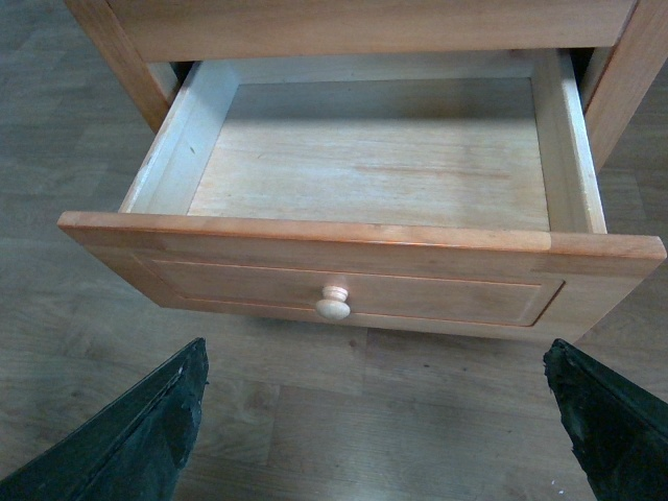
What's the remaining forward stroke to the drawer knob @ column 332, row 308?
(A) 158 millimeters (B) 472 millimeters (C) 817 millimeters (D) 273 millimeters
A
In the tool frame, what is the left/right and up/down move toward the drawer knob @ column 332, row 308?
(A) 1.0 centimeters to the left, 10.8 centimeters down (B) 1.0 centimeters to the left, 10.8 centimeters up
A
